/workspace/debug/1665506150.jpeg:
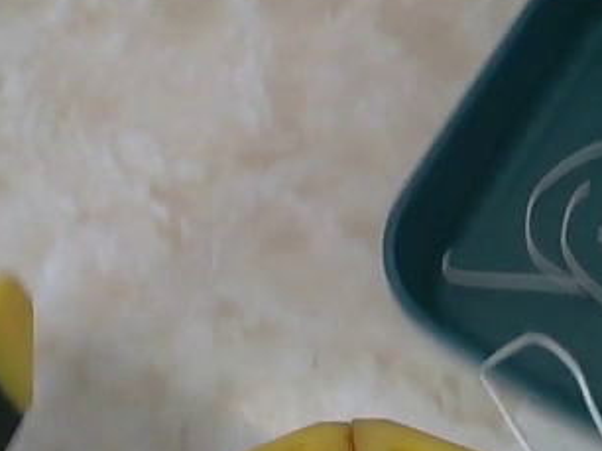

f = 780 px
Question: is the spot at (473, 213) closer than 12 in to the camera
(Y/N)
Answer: N

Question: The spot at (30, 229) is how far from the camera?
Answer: It's about 20.0 in away.

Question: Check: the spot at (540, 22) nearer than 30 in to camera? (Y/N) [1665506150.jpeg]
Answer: Y

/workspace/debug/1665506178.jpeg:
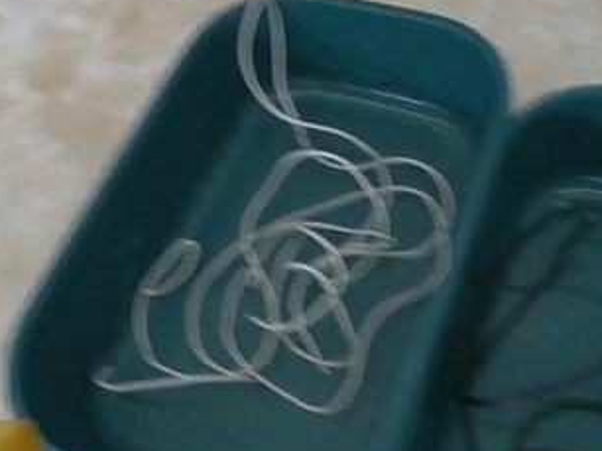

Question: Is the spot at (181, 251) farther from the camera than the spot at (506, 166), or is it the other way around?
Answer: Probably the spot at (181, 251).

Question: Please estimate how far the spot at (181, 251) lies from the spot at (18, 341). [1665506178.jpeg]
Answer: I'd say 3.9 in.

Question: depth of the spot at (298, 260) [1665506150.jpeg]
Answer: 17.3 in from the camera.

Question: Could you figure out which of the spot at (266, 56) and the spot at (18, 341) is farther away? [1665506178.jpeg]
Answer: The spot at (266, 56), by depth.

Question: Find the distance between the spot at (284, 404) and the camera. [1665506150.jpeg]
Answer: The camera is 16.2 in from the spot at (284, 404).

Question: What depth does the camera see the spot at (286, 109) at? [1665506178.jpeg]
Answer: I'd estimate 16.9 in.

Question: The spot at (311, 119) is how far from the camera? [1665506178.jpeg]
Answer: That's 16.7 in.

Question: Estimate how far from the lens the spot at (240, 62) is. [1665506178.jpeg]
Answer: 16.1 in.

